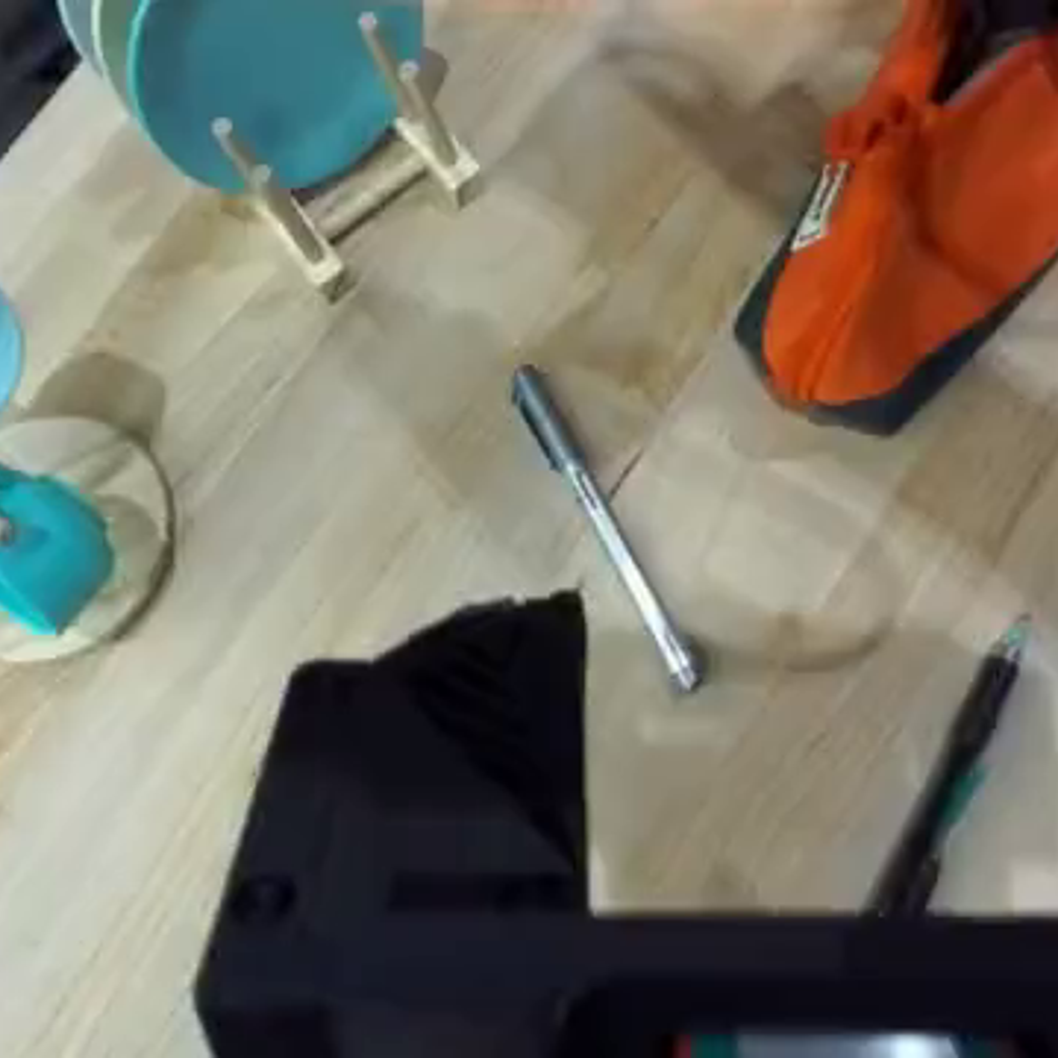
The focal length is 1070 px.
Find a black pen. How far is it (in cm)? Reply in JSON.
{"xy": [906, 886], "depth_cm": 36.8}
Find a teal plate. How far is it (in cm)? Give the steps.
Pixel: (260, 63)
Edges: (130, 95), (389, 95)
Apparent span = 389 − 130 = 259 px
Real span ≈ 10.1 cm
Depth = focal length × real span ÷ apparent span = 1070 × 10.1 ÷ 259 = 41.7 cm
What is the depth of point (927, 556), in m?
0.40
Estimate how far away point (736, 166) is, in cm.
44.1
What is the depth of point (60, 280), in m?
0.46
